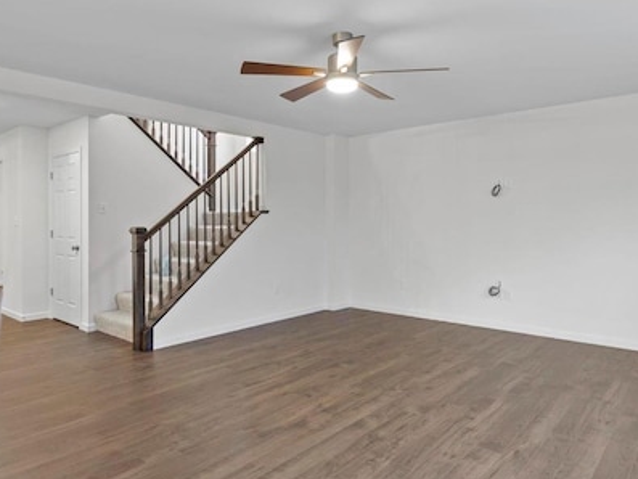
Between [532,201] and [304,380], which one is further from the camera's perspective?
[532,201]

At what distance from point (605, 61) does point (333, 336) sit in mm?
3581

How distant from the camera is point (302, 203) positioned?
21.1 ft

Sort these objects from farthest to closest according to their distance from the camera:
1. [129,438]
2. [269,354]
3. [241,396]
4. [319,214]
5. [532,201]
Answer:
1. [319,214]
2. [532,201]
3. [269,354]
4. [241,396]
5. [129,438]

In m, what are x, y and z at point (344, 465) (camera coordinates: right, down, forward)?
(0.13, 1.20, 2.52)

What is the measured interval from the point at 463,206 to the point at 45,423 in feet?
16.1

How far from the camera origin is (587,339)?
507cm

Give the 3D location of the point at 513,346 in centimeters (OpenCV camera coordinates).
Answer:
(198, 109, 491)

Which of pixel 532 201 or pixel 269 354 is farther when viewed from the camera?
pixel 532 201

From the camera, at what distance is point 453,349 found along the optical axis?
188 inches

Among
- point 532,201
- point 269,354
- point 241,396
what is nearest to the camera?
point 241,396

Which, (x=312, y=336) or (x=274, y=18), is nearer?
(x=274, y=18)

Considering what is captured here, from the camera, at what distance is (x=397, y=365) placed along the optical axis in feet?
13.9

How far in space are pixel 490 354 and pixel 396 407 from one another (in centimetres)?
174

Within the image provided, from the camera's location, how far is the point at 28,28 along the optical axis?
2.83m

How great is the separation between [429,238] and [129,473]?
470 cm

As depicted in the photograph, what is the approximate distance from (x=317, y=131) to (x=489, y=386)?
398 cm

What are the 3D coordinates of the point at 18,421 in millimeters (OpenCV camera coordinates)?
(-1934, 1169, 2936)

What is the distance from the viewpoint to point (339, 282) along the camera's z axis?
6916 mm

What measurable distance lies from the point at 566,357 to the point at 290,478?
3.28m

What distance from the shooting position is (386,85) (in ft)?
14.0

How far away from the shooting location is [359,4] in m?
2.60

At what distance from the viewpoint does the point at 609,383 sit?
3.87 meters
